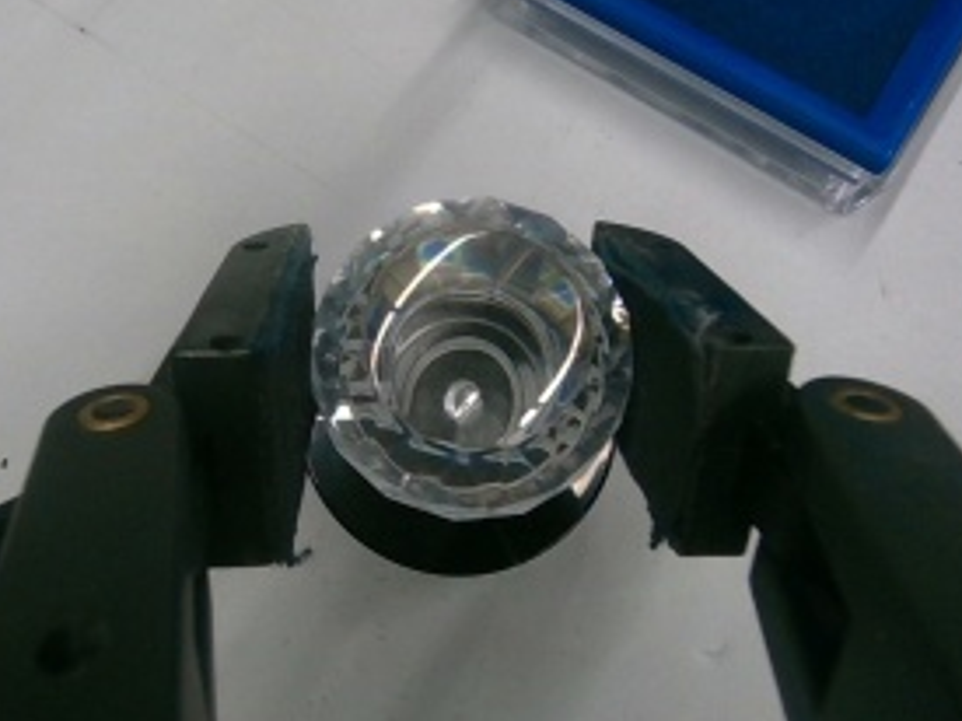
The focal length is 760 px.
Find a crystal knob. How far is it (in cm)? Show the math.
Pixel: (470, 323)
Endpoints: (470, 201), (470, 519)
Size in the image = 519 - 201 = 318 px
True size: about 4.0 cm
Depth = focal length * true size / size in the image = 760 * 4.0 / 318 = 9.6 cm
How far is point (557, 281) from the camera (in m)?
0.097
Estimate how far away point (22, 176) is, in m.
0.160
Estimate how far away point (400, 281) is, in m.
0.099
